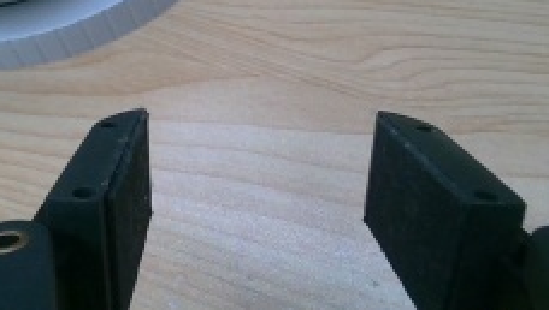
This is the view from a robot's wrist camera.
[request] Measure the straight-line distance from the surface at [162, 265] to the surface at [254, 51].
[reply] That's roughly 8.9 centimeters.
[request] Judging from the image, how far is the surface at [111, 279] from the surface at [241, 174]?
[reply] I get 9.4 centimeters.
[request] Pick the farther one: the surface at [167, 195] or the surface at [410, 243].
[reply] The surface at [167, 195], it's more distant.
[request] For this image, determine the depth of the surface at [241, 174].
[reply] Around 16.8 centimeters.
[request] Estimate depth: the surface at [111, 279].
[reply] Estimated at 7.5 centimeters.
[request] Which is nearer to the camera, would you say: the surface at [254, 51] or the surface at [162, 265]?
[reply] Looks like the surface at [162, 265].
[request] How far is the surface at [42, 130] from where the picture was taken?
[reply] The surface at [42, 130] sits about 18.7 centimeters away.
